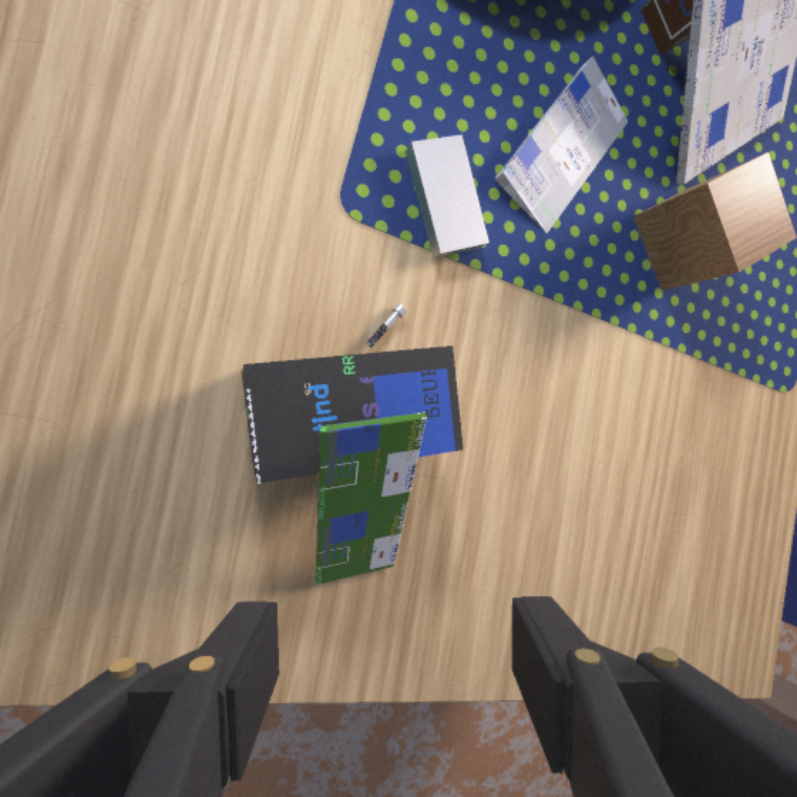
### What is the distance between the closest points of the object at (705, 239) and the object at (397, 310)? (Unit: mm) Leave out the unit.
192

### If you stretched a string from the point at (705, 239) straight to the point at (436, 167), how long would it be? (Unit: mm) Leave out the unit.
181

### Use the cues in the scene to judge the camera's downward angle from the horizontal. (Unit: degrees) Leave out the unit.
71

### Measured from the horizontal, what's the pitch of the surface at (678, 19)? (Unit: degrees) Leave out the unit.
90

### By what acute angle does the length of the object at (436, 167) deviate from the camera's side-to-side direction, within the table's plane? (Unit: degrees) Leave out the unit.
74

